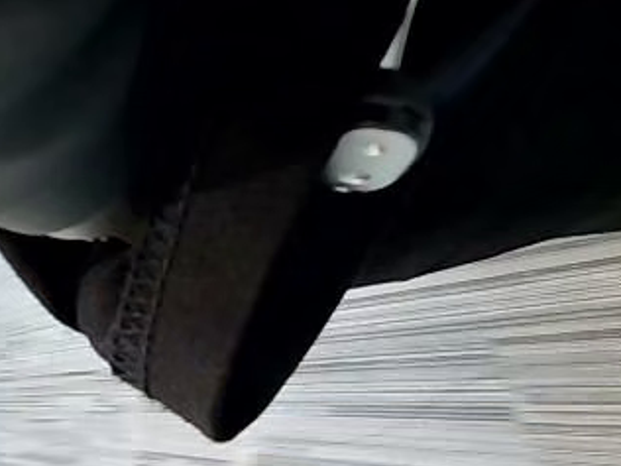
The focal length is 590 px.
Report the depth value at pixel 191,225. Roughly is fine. 9 centimetres.
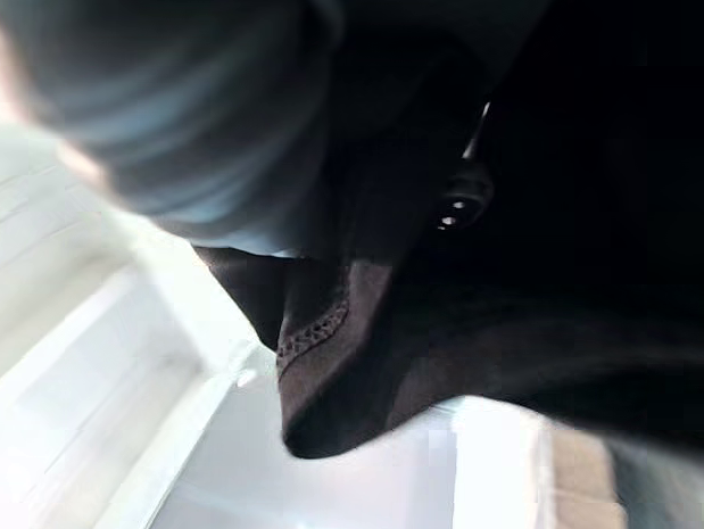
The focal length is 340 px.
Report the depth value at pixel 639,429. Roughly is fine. 8 centimetres.
